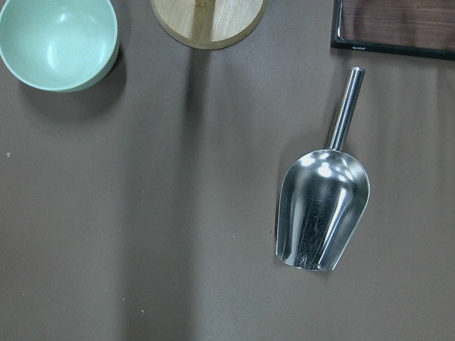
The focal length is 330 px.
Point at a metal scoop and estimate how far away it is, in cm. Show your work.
Location: (324, 195)
Edge pixels: (304, 156), (368, 188)
Span in pixels = √((368 − 304)² + (188 − 156)²) = 72 px
Actual span ≈ 8.0 cm
Distance from the camera = focal length × actual span / span in pixels = 330 × 8.0 / 72 = 36.7 cm
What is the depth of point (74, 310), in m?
0.40
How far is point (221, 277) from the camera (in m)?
0.40
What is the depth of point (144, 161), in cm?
40.9
